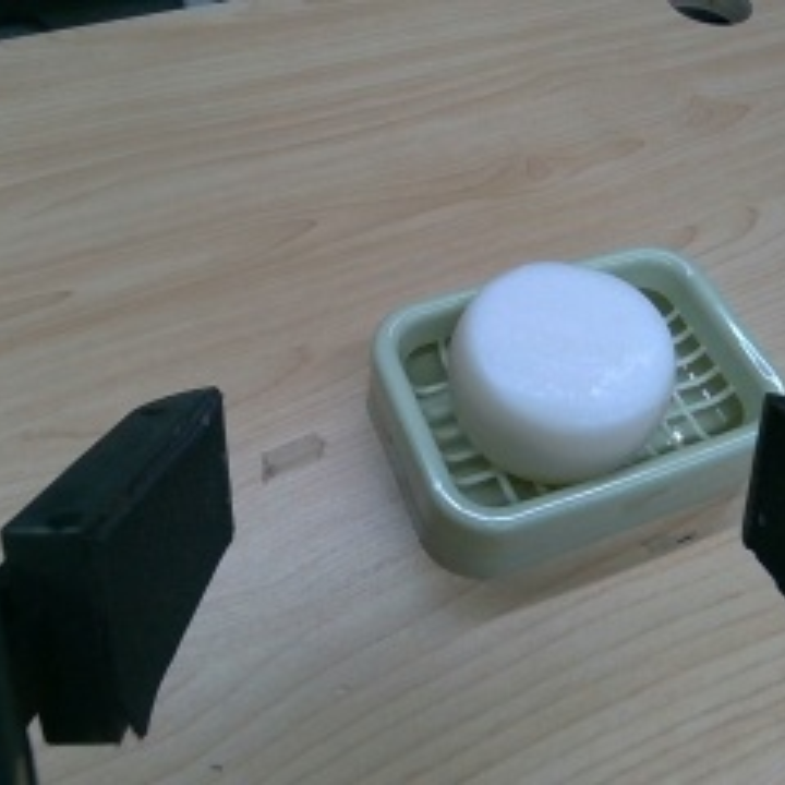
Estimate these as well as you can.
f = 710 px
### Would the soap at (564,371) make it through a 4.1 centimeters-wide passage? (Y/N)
N

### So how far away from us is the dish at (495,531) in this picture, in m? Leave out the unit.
0.194

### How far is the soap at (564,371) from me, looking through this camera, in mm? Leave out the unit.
197

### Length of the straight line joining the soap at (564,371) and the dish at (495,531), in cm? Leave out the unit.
4.8

